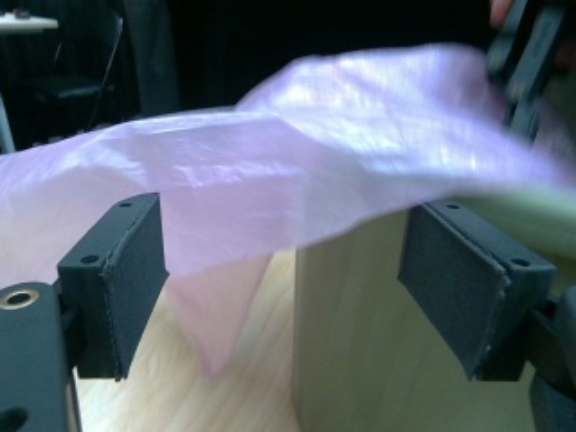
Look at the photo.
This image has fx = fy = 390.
Query: Can you tell me which is farther away, pixel (204, 90) or pixel (522, 197)?
Result: Pixel (204, 90) lies farther out.
Query: Need depth of pixel (432, 270) from the camera. Use centimetres.
Result: The camera is 9.2 centimetres from pixel (432, 270).
Query: Depth of pixel (110, 326) from the viewer, in centimetres?
Result: I'd estimate 6.9 centimetres.
Query: depth of pixel (314, 287)
Use centimetres.
Result: About 18.6 centimetres from the camera.
Query: Looking at this photo, what's the depth of pixel (423, 288), in centimetres?
Result: The depth is 9.6 centimetres.
Query: How far apart are pixel (314, 287) and pixel (90, 67) in real space, point to point, in centimetres?
Result: roughly 239.8 centimetres
Query: Pixel (204, 90) to pixel (522, 197), how far, in centimetres?
Result: My estimate is 148.9 centimetres.
